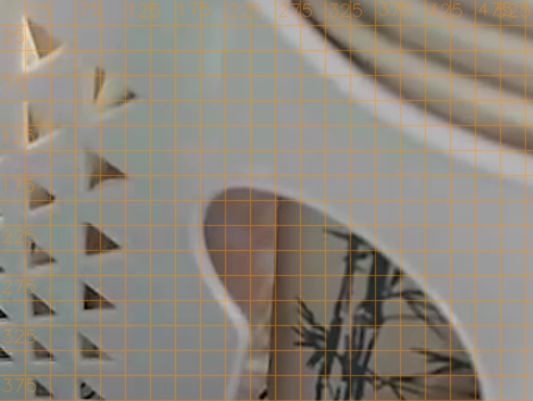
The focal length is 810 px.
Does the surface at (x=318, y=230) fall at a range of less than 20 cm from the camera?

Yep

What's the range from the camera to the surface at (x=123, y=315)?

The depth of the surface at (x=123, y=315) is 14.8 cm.

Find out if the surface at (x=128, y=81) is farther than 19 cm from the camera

Nope

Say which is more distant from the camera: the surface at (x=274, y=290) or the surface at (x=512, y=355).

Between the surface at (x=512, y=355) and the surface at (x=274, y=290), the one that lies farther from the camera is the surface at (x=274, y=290).

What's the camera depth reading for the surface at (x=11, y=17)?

As far as I can tell, the surface at (x=11, y=17) is 12.5 cm from the camera.

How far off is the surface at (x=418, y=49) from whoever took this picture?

In camera coordinates, the surface at (x=418, y=49) has a depth of 8.3 cm.

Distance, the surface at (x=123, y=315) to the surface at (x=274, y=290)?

The estimated distance from the surface at (x=274, y=290) to the surface at (x=123, y=315) is 3.3 cm.

